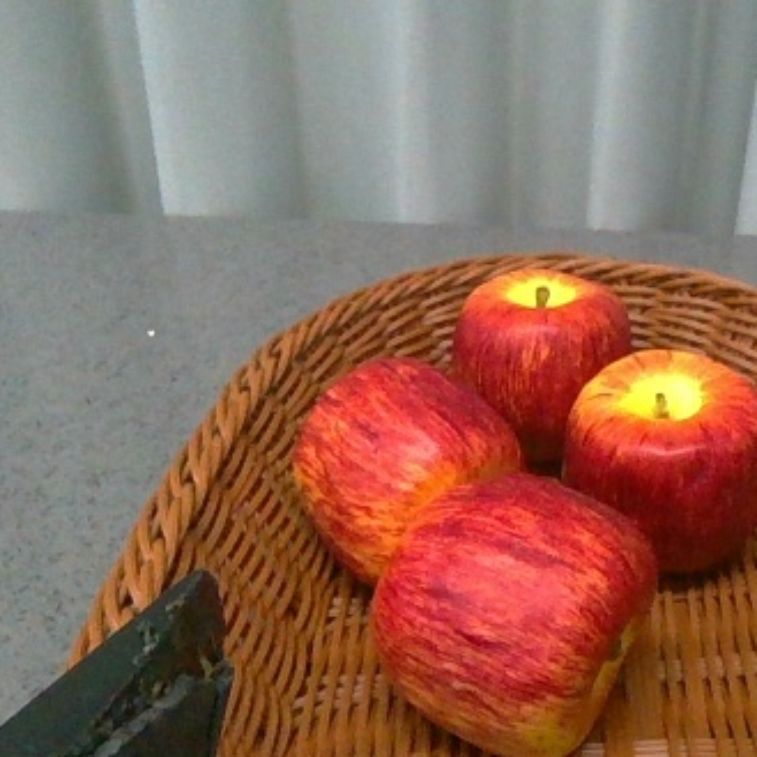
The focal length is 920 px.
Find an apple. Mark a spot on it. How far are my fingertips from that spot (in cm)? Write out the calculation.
Where the fingertips would meet: pixel (588, 584), depth ≈ 10.2 cm
Apple: pixel (511, 606), depth ≈ 21.6 cm
Forward = object depth - fingertip depth = 21.6 - 10.2 = 11.4 cm
Right of the fingertips ≈ -0.8 cm
Down from the fingertips ≈ 2.9 cm
Total distance = sqrt(forward^2 + right^2 + down^2) = sqrt(11.4^2 + (-0.8)^2 + 2.9^2) = 11.8 cm
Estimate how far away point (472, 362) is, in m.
0.33
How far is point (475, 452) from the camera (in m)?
0.27
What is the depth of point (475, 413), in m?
0.28
